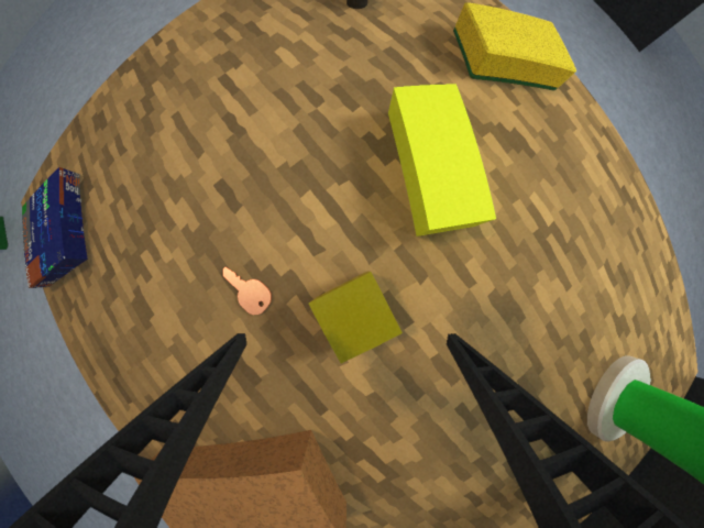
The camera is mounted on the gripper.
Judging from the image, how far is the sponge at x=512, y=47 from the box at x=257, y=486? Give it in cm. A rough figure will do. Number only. 36
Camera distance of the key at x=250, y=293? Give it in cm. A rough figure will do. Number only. 19
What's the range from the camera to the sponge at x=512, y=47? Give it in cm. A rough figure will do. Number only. 16
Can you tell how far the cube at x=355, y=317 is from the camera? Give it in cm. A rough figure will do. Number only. 16
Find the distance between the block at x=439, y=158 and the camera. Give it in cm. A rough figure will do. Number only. 16
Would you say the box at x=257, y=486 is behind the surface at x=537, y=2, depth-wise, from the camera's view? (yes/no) No.
